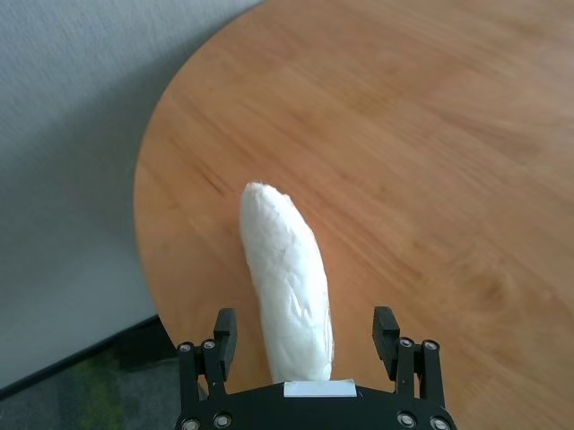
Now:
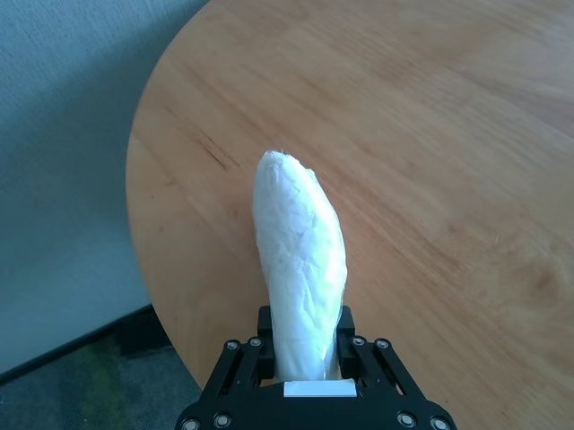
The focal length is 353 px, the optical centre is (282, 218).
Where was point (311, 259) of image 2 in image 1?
[294, 270]
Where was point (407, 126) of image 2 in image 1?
[380, 156]
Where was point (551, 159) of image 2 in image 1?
[502, 184]
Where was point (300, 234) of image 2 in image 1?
[283, 250]
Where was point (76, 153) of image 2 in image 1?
[83, 175]
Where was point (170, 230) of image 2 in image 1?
[173, 248]
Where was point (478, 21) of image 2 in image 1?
[444, 61]
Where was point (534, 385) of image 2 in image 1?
[481, 377]
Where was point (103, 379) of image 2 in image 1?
[102, 393]
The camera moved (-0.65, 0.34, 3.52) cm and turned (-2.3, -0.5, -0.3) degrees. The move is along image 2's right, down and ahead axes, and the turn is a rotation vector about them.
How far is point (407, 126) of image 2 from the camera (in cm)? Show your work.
Same point in image 1: (380, 156)
Lens distortion: small
Corrected for the turn = (380, 156) rotated by (2.3, 0.5, 0.3) degrees = (384, 142)
Shift in x = 384 − 407 = -23 px
Pixels from centre = 384 − 282 = 102 px
Depth = (focal length × move right − pixels from centre × move ahead) ÷ shift = (353 × (-0.65) − 102 × 3.52) ÷ (-23) = (-229.45 − 359.04) ÷ (-23) = -588.49 ÷ (-23) = 25.6 cm
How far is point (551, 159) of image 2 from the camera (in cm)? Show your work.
Same point in image 1: (502, 184)
Lens distortion: small
Corrected for the turn = (502, 184) rotated by (2.3, 0.5, 0.3) degrees = (508, 171)
Shift in x = 508 − 551 = -43 px
Pixels from centre = 508 − 282 = 226 px
Depth = (focal length × move right − pixels from centre × move ahead) ÷ shift = (353 × (-0.65) − 226 × 3.52) ÷ (-43) = (-229.45 − 795.52) ÷ (-43) = -1024.97 ÷ (-43) = 23.8 cm
